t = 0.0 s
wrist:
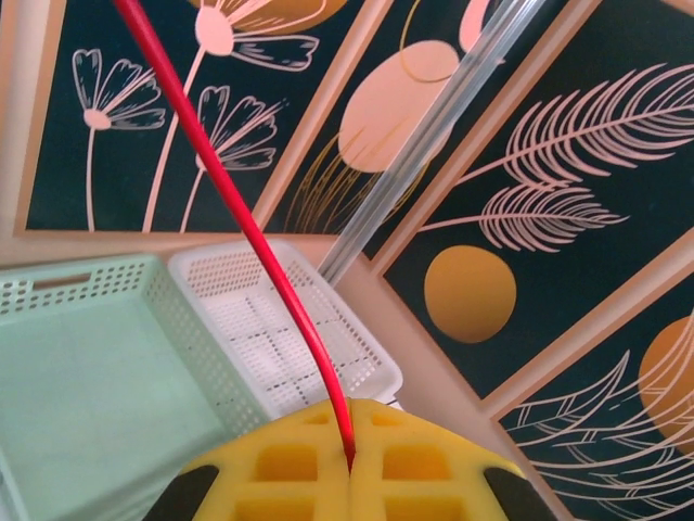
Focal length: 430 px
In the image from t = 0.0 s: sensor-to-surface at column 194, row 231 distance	67.6 centimeters
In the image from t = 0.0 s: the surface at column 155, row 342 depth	62.2 centimeters
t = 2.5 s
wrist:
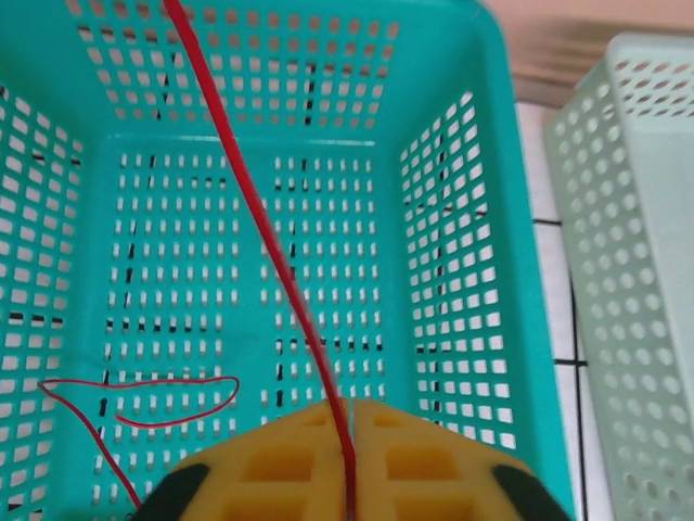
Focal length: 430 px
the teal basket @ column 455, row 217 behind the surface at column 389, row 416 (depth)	14.6 centimeters
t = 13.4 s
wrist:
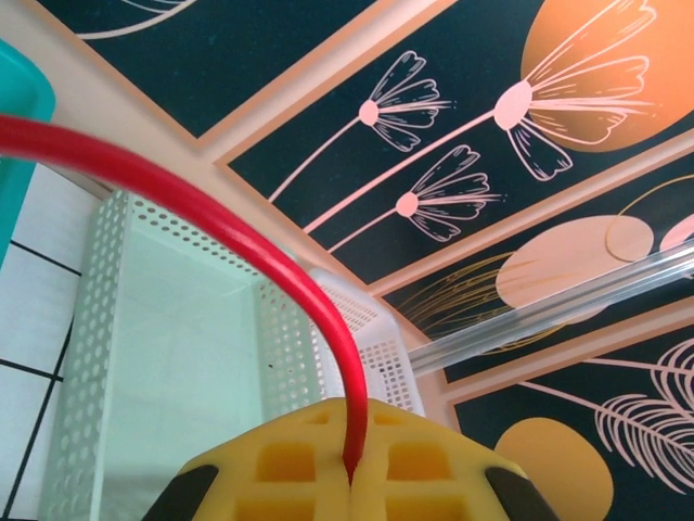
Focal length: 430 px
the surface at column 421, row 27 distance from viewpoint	39.5 centimeters
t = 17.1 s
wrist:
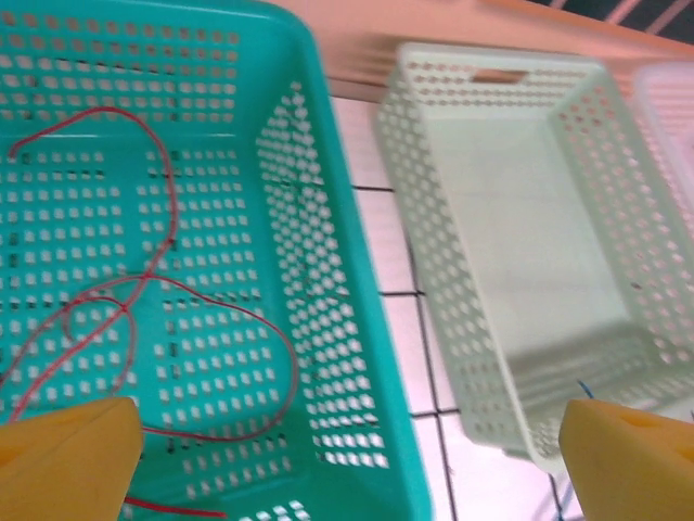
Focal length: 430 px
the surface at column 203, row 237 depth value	32.5 centimeters
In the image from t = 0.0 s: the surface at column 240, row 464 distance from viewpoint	6.6 centimeters
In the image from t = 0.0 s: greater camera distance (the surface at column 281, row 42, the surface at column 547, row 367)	the surface at column 547, row 367
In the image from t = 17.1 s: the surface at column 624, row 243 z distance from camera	44.2 centimeters
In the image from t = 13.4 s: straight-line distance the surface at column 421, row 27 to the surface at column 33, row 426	46.1 centimeters
